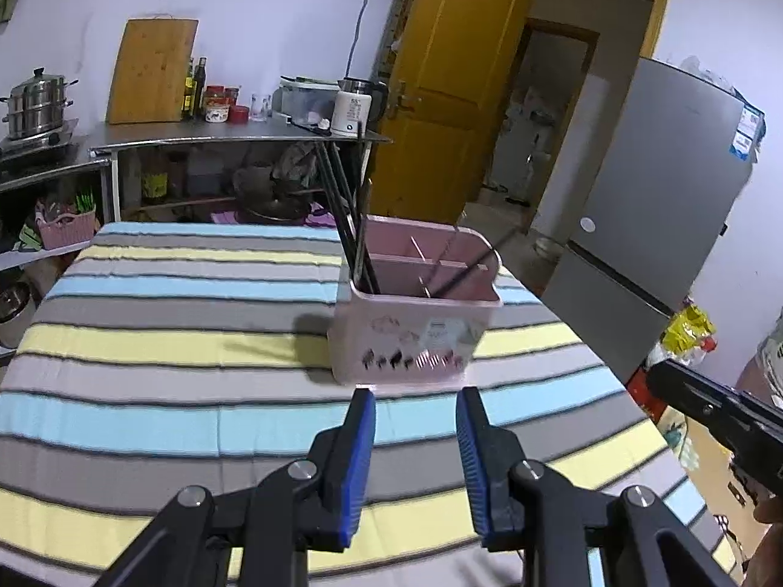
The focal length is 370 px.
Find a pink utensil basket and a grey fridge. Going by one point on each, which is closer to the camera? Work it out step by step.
Pink utensil basket: pixel (396, 336), depth: about 33.6 cm
Grey fridge: pixel (676, 169), depth: about 92.6 cm
Compare the depths: 33.6 < 92.6
Closer to the camera: pink utensil basket
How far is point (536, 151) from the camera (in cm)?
391.6
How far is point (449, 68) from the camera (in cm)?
156.4
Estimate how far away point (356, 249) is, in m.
0.302
